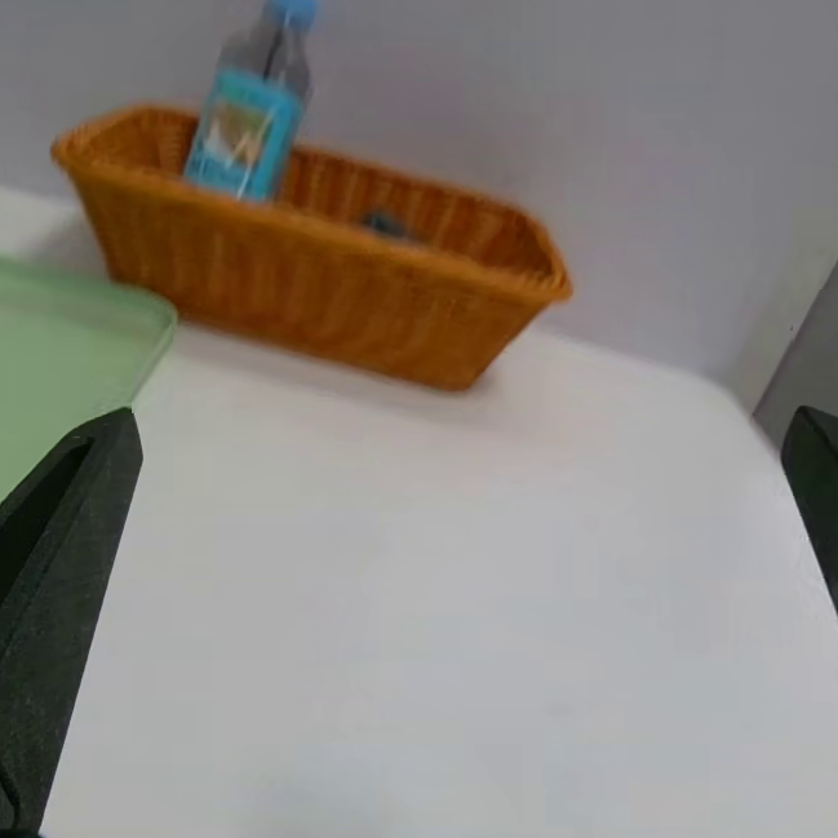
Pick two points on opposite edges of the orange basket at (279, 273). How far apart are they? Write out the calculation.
Real size ≈ 25.5 cm
Edges: (72, 182), (536, 314)
Size in the image = √((536 - 72)² + (314 - 182)²) = 482 px
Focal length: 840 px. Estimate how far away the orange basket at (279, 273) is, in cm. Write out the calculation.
Distance = focal length × real size / size in the image = 840 × 25.5 / 482 = 44.4 cm
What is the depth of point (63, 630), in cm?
9.1
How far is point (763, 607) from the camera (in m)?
0.40
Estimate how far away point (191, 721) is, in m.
0.25
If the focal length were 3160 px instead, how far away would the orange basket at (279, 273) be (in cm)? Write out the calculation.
Distance = focal length × real size / size in the image = 3160 × 25.5 / 482 = 167.2 cm
